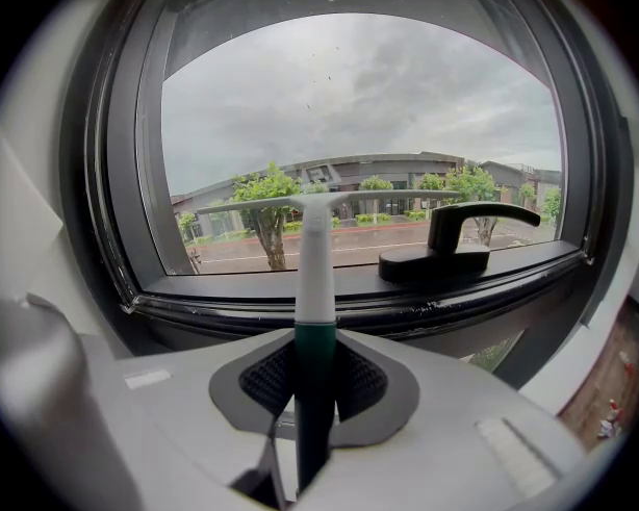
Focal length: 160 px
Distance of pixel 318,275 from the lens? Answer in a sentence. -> The camera's distance to pixel 318,275 comes out to 9.1 centimetres.
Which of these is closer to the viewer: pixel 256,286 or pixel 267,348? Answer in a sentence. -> When pixel 256,286 and pixel 267,348 are compared by distance to the camera, the closer is pixel 267,348.
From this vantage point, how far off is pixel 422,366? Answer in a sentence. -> The camera is separated from pixel 422,366 by 5.2 centimetres.
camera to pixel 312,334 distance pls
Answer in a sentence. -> The scene depth at pixel 312,334 is 8.1 centimetres.
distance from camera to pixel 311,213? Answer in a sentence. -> The camera sees pixel 311,213 at a depth of 10.2 centimetres.
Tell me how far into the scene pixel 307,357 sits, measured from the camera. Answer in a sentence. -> Along the camera's viewing axis, pixel 307,357 is 7.9 centimetres out.
